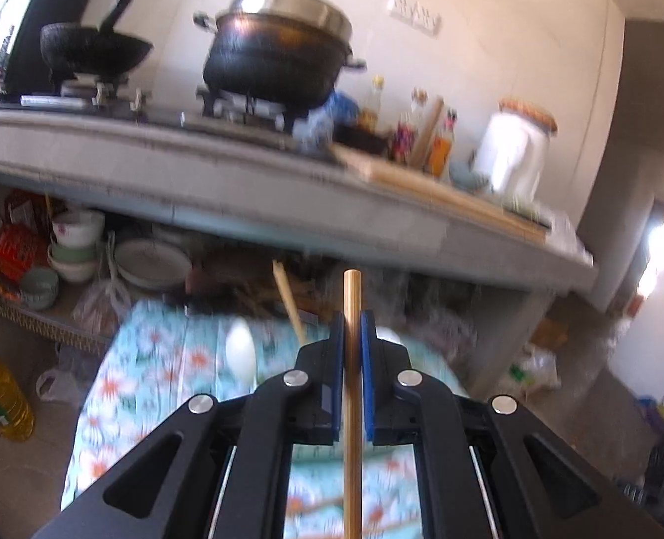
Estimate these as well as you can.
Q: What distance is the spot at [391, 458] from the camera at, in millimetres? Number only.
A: 331
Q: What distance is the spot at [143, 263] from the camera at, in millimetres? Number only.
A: 624
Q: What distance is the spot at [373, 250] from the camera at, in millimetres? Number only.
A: 448
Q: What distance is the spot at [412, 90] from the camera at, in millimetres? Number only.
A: 821
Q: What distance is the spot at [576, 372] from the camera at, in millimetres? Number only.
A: 1616
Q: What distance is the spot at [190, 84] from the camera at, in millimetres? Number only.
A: 692
